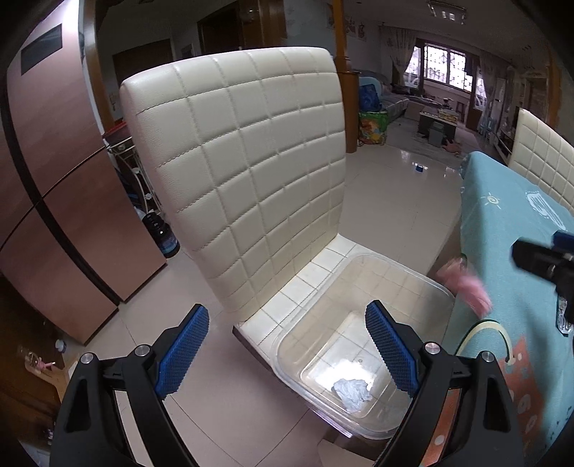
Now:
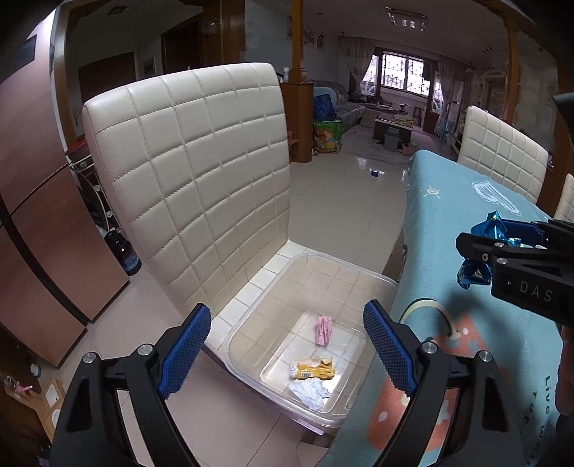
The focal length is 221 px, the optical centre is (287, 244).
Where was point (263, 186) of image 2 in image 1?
[319, 178]
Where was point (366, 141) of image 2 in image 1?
[411, 134]
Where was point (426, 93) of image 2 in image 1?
[468, 89]
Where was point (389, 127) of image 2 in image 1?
[433, 121]
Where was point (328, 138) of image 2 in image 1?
[373, 129]
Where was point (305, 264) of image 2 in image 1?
[361, 264]
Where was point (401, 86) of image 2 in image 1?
[443, 80]
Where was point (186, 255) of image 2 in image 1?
[236, 248]
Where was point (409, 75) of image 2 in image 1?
[451, 69]
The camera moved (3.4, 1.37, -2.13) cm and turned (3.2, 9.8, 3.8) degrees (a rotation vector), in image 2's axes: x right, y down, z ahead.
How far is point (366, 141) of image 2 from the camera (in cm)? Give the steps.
Same point in image 1: (411, 134)
Lens distortion: too large to triangulate
Depth ≈ 293.6 cm
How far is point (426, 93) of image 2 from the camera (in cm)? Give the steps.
Same point in image 1: (468, 89)
Lens distortion: too large to triangulate
Depth ≈ 365.6 cm
